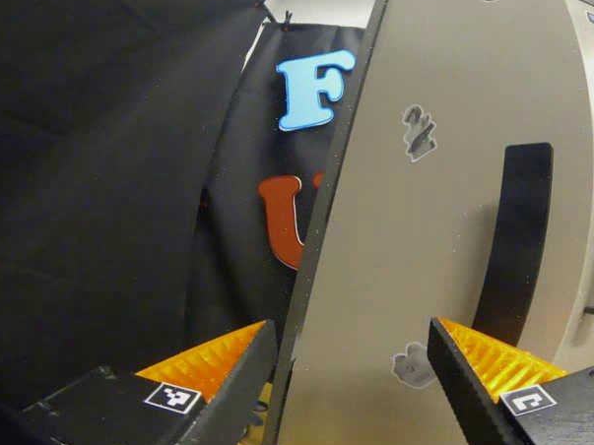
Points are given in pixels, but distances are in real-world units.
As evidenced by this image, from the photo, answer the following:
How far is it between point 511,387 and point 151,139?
0.905 metres

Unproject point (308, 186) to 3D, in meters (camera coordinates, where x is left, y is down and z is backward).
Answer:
(-0.039, -0.141, -1.109)

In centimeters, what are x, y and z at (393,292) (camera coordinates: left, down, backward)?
(-8.5, 7.5, -27.7)

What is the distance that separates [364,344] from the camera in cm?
29.0

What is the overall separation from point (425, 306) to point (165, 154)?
2.753ft

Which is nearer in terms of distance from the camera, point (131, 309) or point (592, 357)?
point (592, 357)

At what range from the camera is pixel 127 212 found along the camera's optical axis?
0.755 m

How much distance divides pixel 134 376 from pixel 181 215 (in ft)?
3.167

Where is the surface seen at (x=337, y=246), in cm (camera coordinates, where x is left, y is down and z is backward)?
(-4.2, 2.9, -33.8)

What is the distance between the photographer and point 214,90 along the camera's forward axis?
3.291ft

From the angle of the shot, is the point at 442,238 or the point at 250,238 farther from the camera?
the point at 250,238

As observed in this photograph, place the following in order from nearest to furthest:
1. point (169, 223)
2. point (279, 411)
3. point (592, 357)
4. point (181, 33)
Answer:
point (592, 357) < point (279, 411) < point (181, 33) < point (169, 223)

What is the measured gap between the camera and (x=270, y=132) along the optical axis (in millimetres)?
1133

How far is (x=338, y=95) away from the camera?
1.081 meters

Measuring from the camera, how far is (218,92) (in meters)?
1.030

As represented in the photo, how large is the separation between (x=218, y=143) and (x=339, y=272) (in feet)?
3.081

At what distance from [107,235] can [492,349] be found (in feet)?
2.684

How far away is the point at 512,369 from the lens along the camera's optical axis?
84 mm

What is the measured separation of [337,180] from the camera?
0.355m

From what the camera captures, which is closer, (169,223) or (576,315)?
(576,315)

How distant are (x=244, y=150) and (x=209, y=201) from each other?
0.245 metres

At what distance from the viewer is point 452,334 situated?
12.5 cm

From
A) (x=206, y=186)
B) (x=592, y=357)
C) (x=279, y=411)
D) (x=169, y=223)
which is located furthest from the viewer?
(x=206, y=186)
